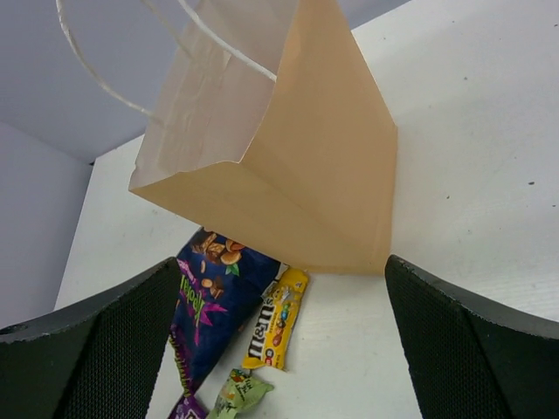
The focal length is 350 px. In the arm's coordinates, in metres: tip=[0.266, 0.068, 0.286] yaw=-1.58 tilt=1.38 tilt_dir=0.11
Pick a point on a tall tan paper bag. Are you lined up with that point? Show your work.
Tall tan paper bag: pixel (282, 166)
Going straight down, the gripper lands at: (428, 332)
Offset right in the picture ≈ -0.028 m
Offset up in the picture ≈ 0.081 m
Picture right, in the arm's axes = (cos(yaw), sin(yaw)) = (cos(-1.58), sin(-1.58)) = (-0.009, -1.000)
Picture up, in the arm's axes = (-sin(yaw), cos(yaw)) = (1.000, -0.009)
Move = offset right × picture right + offset up × picture up = -0.028 × (-0.009, -1.000) + 0.081 × (1.000, -0.009) = (0.081, 0.027) m
Goal = tip + move = (0.266, 0.068) + (0.081, 0.027) = (0.347, 0.095) m
Distance to move = √(0.081² + 0.027²) = 0.085 m
Lined up (within 0.02 m)? 0.085 ≥ 0.02, so no
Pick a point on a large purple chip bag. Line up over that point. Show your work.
Large purple chip bag: pixel (228, 277)
Going straight down, the gripper lands at: (428, 332)
Offset right in the picture ≈ -0.215 m
Offset up in the picture ≈ 0.076 m
Picture right, in the arm's axes = (cos(yaw), sin(yaw)) = (cos(-1.58), sin(-1.58)) = (-0.009, -1.000)
Picture up, in the arm's axes = (-sin(yaw), cos(yaw)) = (1.000, -0.009)
Move = offset right × picture right + offset up × picture up = -0.215 × (-0.009, -1.000) + 0.076 × (1.000, -0.009) = (0.078, 0.214) m
Goal = tip + move = (0.266, 0.068) + (0.078, 0.214) = (0.344, 0.282) m
Distance to move = √(0.078² + 0.214²) = 0.228 m
Lined up to begin with (within 0.02 m)? 0.228 ≥ 0.02, so no
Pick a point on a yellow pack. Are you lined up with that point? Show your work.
Yellow pack: pixel (280, 307)
Going straight down, the gripper lands at: (428, 332)
Offset right in the picture ≈ -0.170 m
Offset up in the picture ≈ 0.041 m
Picture right, in the arm's axes = (cos(yaw), sin(yaw)) = (cos(-1.58), sin(-1.58)) = (-0.009, -1.000)
Picture up, in the arm's axes = (-sin(yaw), cos(yaw)) = (1.000, -0.009)
Move = offset right × picture right + offset up × picture up = -0.170 × (-0.009, -1.000) + 0.041 × (1.000, -0.009) = (0.043, 0.170) m
Goal = tip + move = (0.266, 0.068) + (0.043, 0.170) = (0.309, 0.238) m
Distance to move = √(0.043² + 0.170²) = 0.175 m
Lined up (within 0.02 m)? 0.175 ≥ 0.02, so no
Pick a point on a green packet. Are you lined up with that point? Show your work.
Green packet: pixel (243, 390)
Going straight down, the gripper lands at: (428, 332)
Offset right in the picture ≈ -0.217 m
Offset up in the picture ≈ -0.054 m
Picture right, in the arm's axes = (cos(yaw), sin(yaw)) = (cos(-1.58), sin(-1.58)) = (-0.009, -1.000)
Picture up, in the arm's axes = (-sin(yaw), cos(yaw)) = (1.000, -0.009)
Move = offset right × picture right + offset up × picture up = -0.217 × (-0.009, -1.000) + (-0.054) × (1.000, -0.009) = (-0.052, 0.217) m
Goal = tip + move = (0.266, 0.068) + (-0.052, 0.217) = (0.214, 0.285) m
Distance to move = √((-0.052)² + 0.217²) = 0.223 m
Lined up (within 0.02 m)? 0.223 ≥ 0.02, so no
